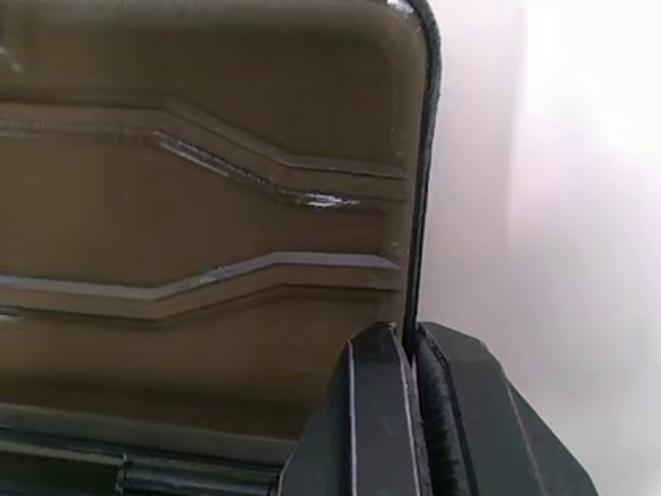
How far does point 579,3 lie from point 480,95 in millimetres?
22

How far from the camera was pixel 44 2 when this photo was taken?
0.101 metres

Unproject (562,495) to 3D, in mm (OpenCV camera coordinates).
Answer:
(23, 25, 61)

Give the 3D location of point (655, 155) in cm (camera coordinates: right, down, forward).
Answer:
(5.5, -1.5, 10.6)

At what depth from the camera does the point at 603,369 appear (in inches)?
4.27

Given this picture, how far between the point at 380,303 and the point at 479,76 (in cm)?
4.1

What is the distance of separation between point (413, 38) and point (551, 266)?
0.045 m

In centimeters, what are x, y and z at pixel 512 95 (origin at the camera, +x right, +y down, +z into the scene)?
(3.0, -2.5, 10.5)

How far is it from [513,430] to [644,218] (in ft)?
0.189

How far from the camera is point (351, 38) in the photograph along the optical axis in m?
0.096

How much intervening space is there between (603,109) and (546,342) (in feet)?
0.133

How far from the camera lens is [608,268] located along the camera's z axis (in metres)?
0.107

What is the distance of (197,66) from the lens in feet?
0.327

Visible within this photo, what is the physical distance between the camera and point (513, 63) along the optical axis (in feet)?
0.342

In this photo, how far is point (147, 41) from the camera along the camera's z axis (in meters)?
0.100

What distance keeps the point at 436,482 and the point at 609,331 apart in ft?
0.190

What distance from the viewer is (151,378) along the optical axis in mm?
107

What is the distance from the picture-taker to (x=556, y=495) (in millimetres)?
61
